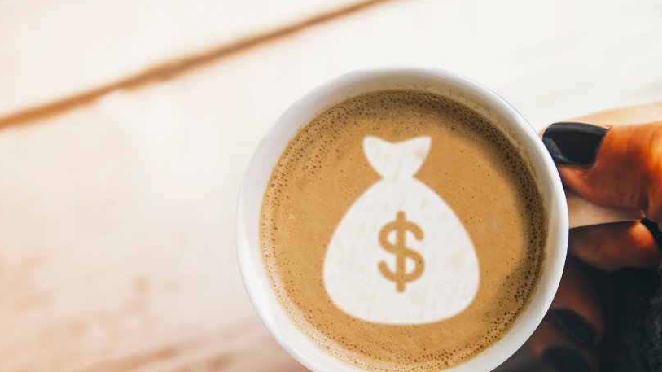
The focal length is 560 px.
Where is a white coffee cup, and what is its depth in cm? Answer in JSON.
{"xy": [490, 111], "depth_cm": 15.6}
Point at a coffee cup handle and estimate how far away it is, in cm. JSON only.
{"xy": [595, 212], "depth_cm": 15.9}
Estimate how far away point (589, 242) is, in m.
0.17
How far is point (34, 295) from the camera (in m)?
0.21
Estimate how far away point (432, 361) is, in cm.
16.9
